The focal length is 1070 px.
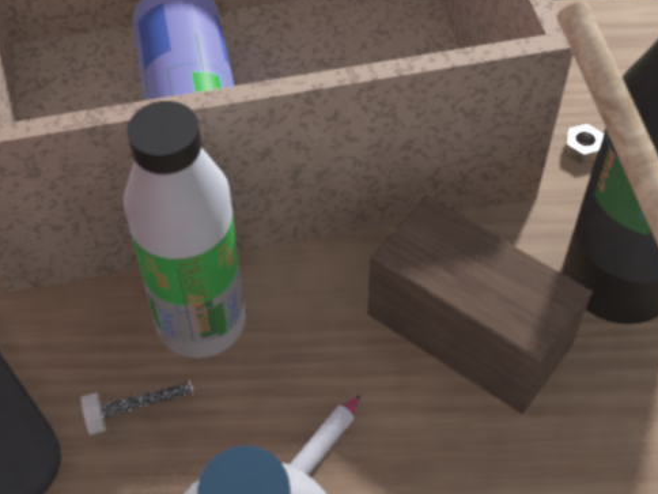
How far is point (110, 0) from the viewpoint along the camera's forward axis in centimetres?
66.8

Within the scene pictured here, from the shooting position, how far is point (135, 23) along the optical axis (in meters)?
0.638

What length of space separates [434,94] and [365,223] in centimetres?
10.3

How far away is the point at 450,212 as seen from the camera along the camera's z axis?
0.536m

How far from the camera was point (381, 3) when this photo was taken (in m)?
0.699

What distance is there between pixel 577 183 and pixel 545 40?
12.6cm

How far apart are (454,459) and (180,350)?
14.9 cm

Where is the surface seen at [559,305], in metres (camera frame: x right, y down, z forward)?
(0.108, 0.027, 0.505)

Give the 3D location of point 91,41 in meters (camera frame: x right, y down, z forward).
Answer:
(-0.154, -0.133, 0.681)

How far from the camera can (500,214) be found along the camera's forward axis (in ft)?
1.983

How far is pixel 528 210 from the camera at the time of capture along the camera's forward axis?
23.85 inches

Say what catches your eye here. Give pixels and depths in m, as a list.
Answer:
- block (475, 302): 0.506 m
- nut (583, 136): 0.630 m

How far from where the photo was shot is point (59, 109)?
647 millimetres

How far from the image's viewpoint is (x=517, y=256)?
521mm
